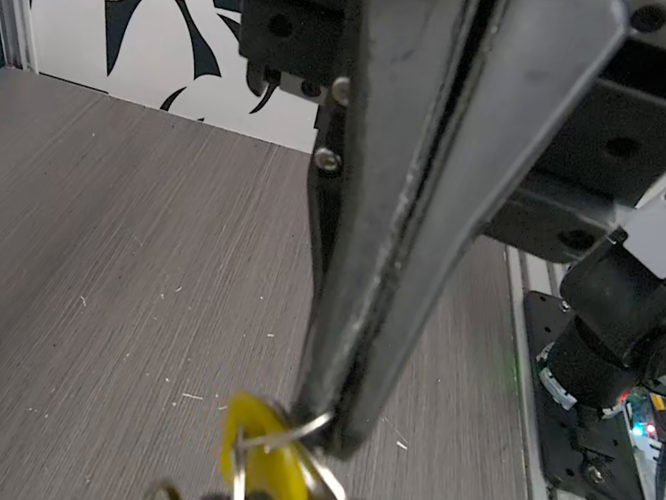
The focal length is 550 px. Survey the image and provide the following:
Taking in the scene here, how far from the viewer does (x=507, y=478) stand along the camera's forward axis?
46.7 centimetres

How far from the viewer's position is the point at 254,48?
13.6 cm

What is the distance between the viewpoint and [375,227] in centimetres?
8.8

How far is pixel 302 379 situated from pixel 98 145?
2.116ft

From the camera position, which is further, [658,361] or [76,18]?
[76,18]

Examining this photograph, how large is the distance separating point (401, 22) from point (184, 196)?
54.8 centimetres

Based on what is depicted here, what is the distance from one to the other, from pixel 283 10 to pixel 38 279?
451mm

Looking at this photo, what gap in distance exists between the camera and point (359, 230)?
0.087 meters

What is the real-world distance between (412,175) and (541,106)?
0.076 feet

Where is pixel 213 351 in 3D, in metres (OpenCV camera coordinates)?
(-0.107, 0.082, 0.476)

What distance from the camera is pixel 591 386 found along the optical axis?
0.498 meters

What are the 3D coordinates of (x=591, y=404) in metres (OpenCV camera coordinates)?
(0.207, 0.117, 0.511)

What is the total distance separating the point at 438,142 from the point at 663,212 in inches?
15.29

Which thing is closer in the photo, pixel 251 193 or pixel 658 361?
pixel 658 361

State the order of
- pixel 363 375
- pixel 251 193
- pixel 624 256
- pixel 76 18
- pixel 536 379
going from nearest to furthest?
pixel 363 375 < pixel 624 256 < pixel 536 379 < pixel 251 193 < pixel 76 18

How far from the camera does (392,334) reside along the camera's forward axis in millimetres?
86

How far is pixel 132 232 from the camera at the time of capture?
21.70 inches

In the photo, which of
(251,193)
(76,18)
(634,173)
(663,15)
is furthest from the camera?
(76,18)

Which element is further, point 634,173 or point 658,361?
point 658,361

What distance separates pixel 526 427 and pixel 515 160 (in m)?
0.456

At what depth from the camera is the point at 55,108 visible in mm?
678

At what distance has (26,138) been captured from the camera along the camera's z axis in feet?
2.033

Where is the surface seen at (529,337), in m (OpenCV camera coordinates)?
(0.179, 0.075, 0.570)
